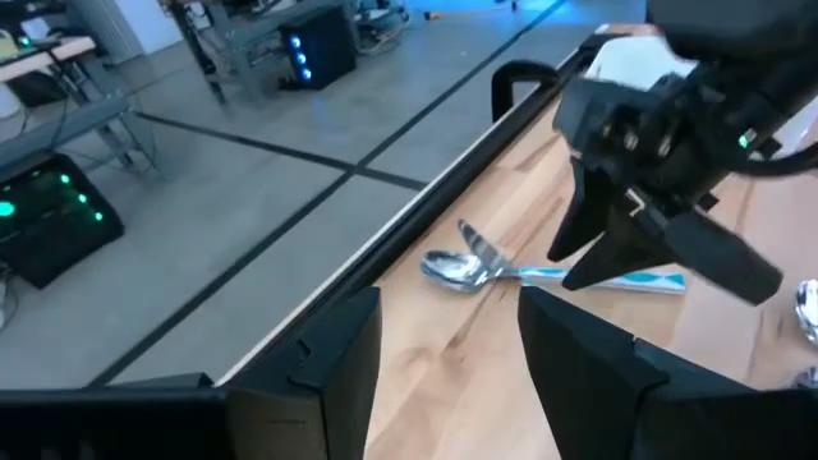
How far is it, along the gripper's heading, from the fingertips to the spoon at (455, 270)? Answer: That'd be 220mm.
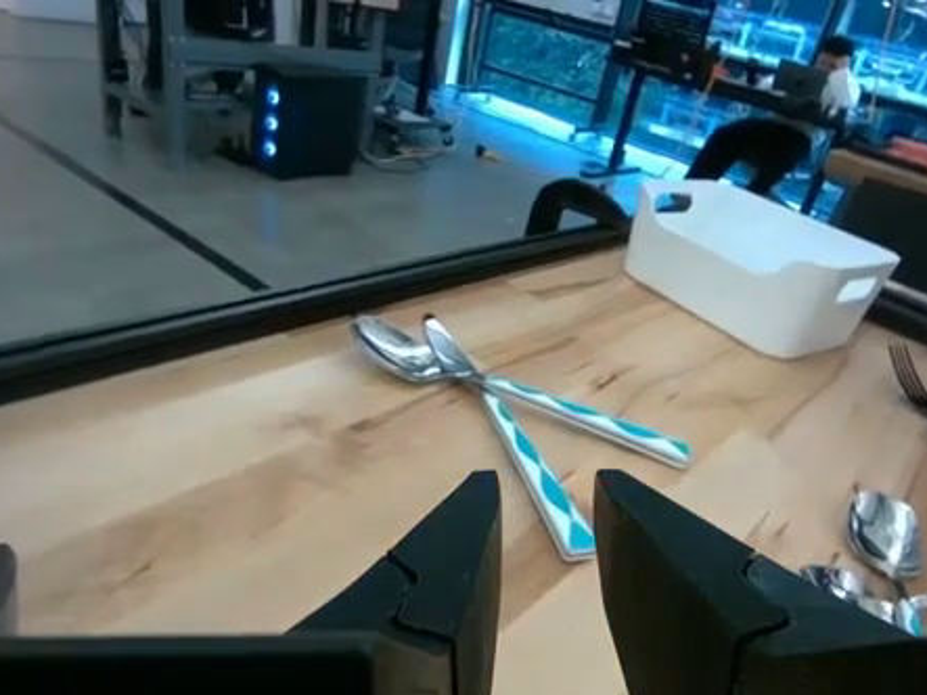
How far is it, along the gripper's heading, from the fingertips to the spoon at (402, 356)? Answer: That'd be 268mm.
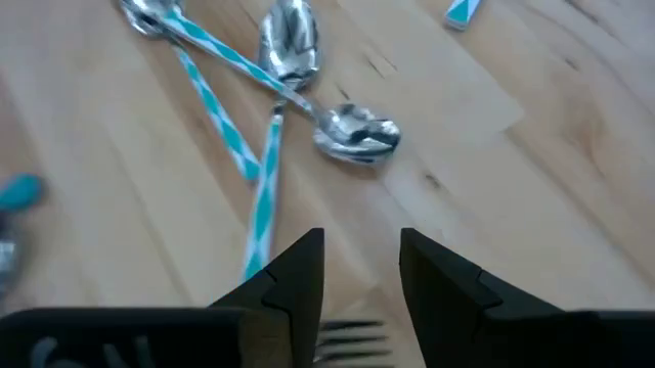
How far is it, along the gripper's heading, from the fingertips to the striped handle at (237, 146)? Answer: That'd be 94mm.
